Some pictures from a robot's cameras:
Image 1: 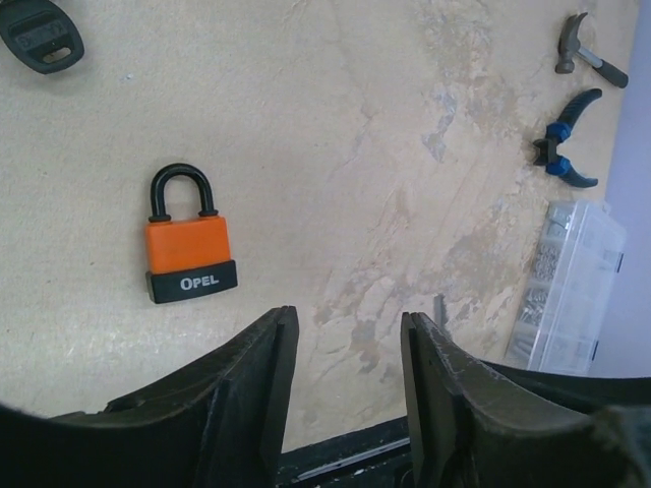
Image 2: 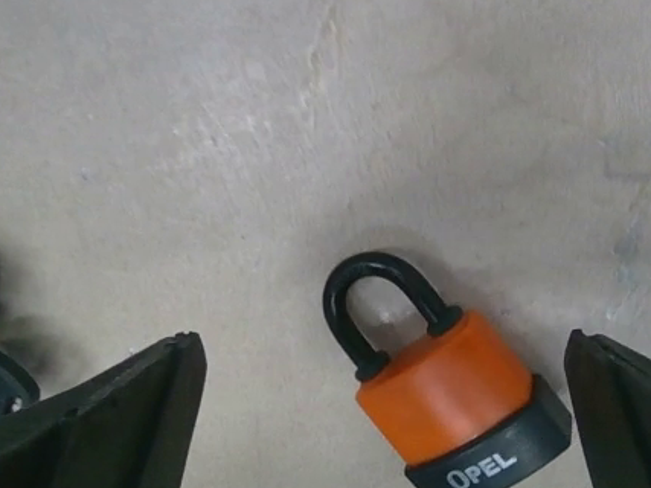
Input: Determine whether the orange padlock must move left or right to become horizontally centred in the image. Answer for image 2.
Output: left
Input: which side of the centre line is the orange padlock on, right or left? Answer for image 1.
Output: left
